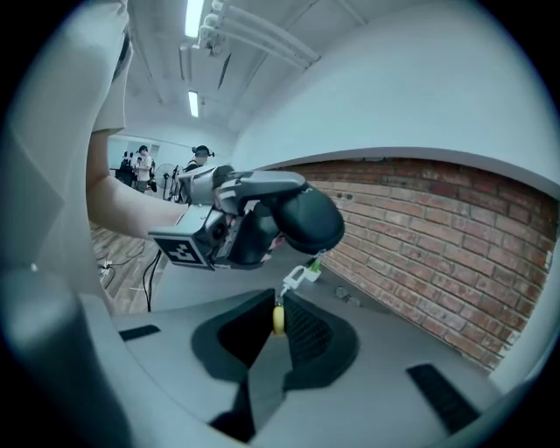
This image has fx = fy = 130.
3D distance between point x=198, y=246 and point x=269, y=142 = 171.7 cm
camera proximity point x=198, y=246 vs point x=224, y=117 = point x=198, y=246
range point x=198, y=185 to point x=224, y=117 = 454.9 cm
